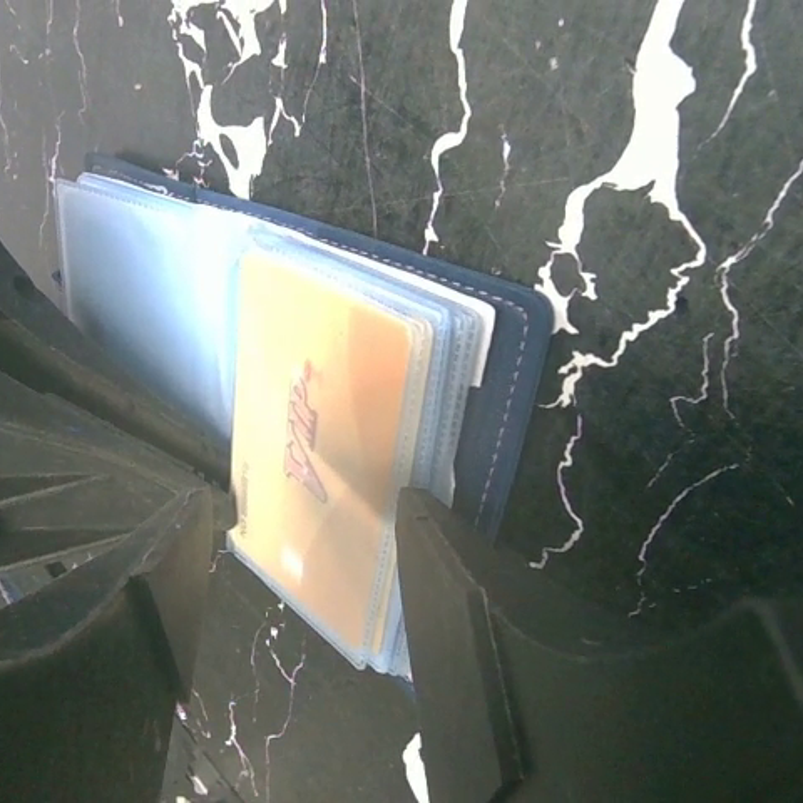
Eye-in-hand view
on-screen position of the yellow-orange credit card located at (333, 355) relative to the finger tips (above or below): above
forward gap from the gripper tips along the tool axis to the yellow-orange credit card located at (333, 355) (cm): 3
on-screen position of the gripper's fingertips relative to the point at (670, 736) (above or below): above
